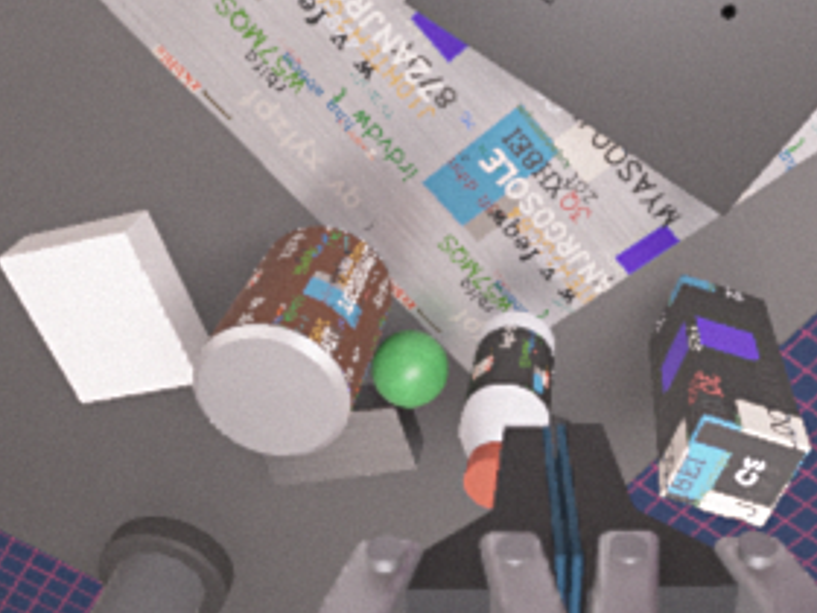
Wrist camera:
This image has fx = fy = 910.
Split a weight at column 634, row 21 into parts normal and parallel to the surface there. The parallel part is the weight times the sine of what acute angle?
0°
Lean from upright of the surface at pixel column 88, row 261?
90°
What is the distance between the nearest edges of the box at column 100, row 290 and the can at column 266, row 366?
5cm
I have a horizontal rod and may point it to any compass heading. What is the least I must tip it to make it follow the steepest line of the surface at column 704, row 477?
0°
